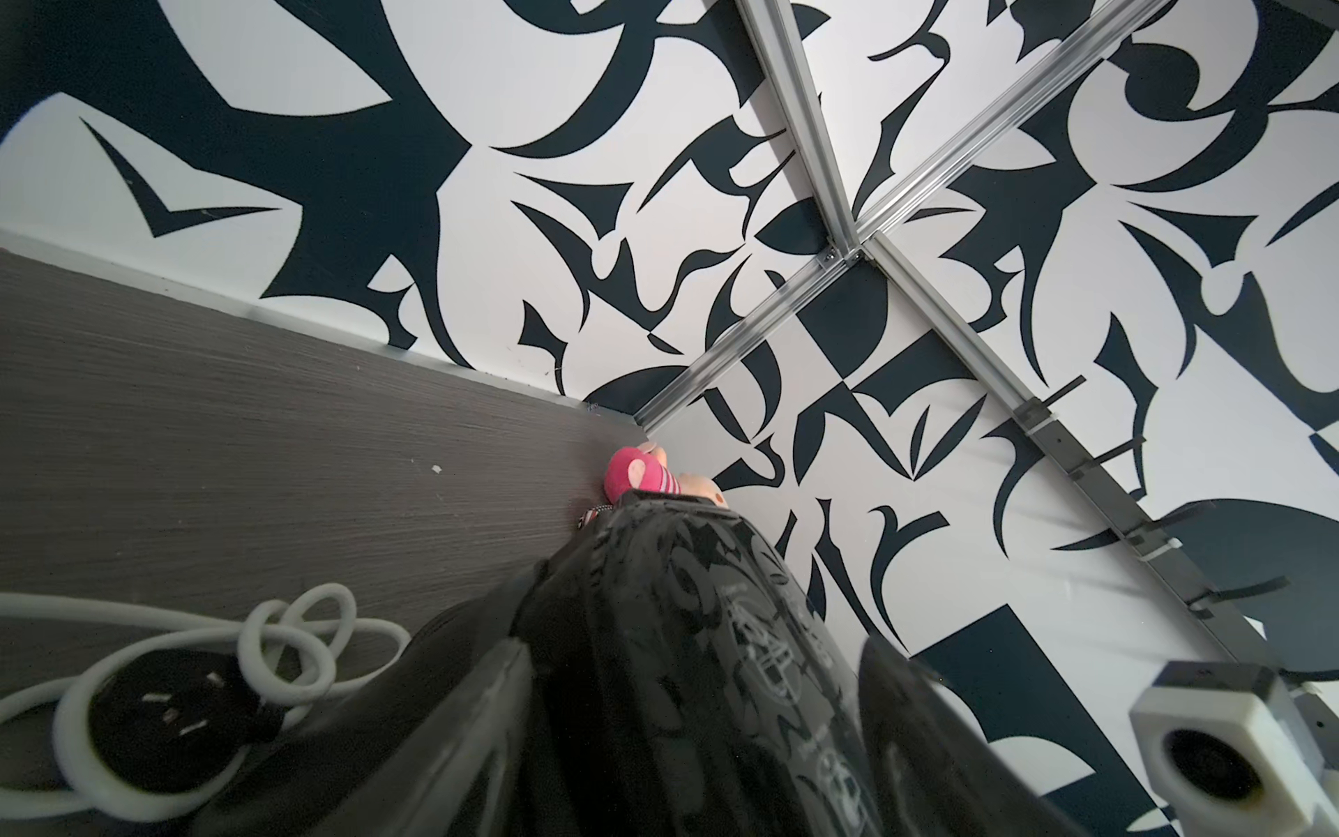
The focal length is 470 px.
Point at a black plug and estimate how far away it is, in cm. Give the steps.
Location: (174, 713)
Opposite edges: (142, 655), (217, 773)
Span in pixels = √((217 − 142)² + (773 − 655)²) = 140 px
Physical span ≈ 5.2 cm
Depth = focal length × physical span / span in pixels = 470 × 5.2 / 140 = 17.5 cm
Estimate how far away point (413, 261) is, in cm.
40.3
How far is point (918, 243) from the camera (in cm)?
69.7
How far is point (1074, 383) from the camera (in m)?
0.523
